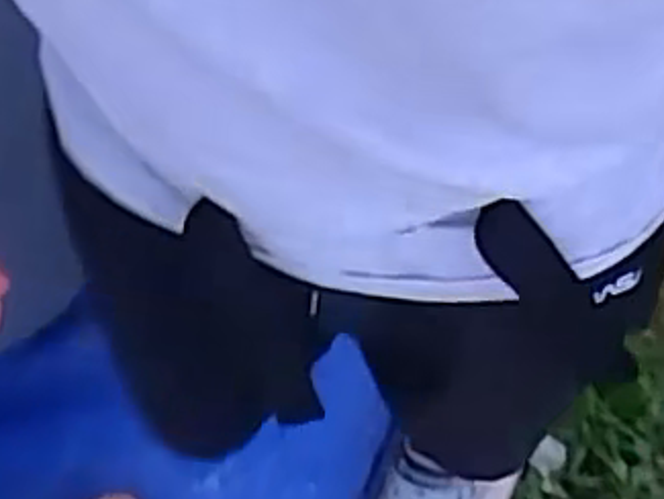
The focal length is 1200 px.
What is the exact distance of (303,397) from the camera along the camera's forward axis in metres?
0.736

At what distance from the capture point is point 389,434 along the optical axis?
4.434 ft

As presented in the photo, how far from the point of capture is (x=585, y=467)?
4.245 ft

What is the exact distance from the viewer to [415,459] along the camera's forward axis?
1.238m

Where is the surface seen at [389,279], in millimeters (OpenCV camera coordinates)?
(29, 15, 598)

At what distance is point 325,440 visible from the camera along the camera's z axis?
1.351m

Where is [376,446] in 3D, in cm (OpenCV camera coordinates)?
(5.2, 22.3, 134.9)

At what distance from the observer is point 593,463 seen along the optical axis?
128.3cm

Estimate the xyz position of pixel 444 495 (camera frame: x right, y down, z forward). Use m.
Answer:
(0.120, 0.260, 1.258)

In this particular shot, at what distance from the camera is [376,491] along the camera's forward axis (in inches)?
52.26

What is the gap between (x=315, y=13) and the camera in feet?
1.097

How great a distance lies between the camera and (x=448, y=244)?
54.8cm
